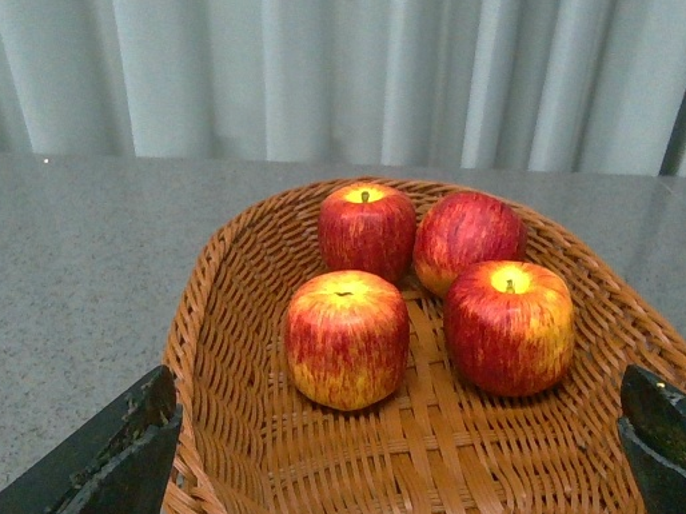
Prompt: Going by depth from the camera, is the surface at (542, 350) the nearer one relative to the surface at (369, 170)? Return a boolean.
Response: True

Prompt: Please report the distance between the lens and the surface at (28, 115). (in mm)
Response: About 633 millimeters.

Prompt: I want to know how far the surface at (99, 158) is from the camera. (in mm)
Response: About 657 millimeters.

Prompt: Next, the distance between the surface at (541, 355) and the surface at (542, 350). (in mm)
Response: About 3 millimeters.

